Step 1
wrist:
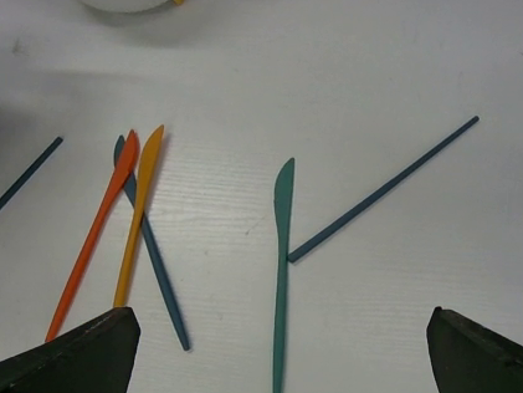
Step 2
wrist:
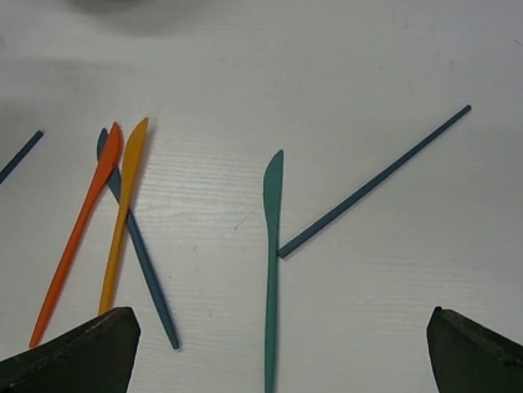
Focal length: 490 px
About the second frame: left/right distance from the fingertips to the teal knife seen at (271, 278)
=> 0.7 centimeters left.
